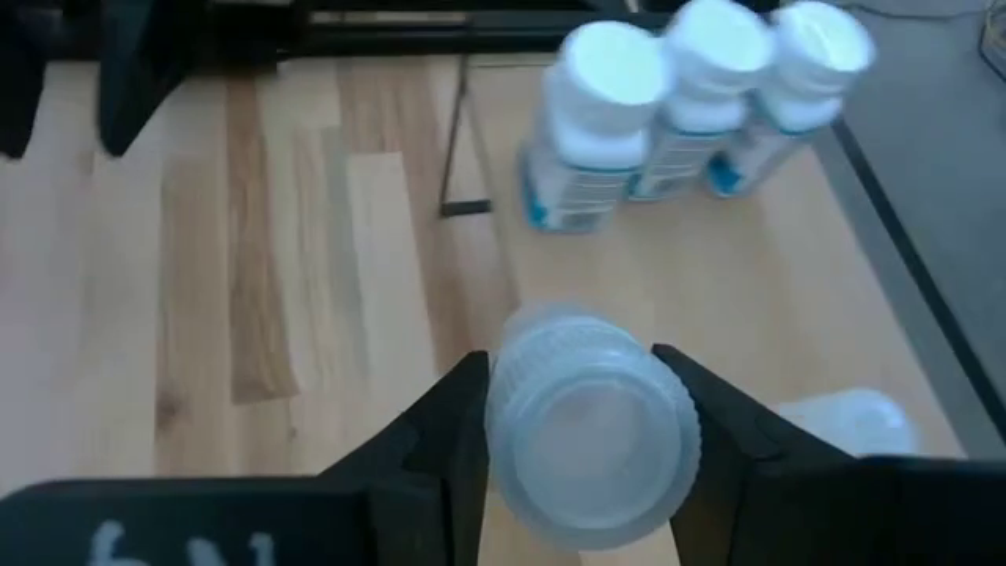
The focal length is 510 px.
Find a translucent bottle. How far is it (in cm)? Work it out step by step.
Position in the image: (590, 448)
Opposite edges: (486, 430), (700, 430)
Size in the image = 700 - 486 = 214 px
Actual size ≈ 3.2 cm
Depth = focal length · actual size / size in the image = 510 · 3.2 / 214 = 7.6 cm
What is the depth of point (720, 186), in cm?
26.9
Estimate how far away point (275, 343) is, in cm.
34.4
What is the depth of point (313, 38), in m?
0.438
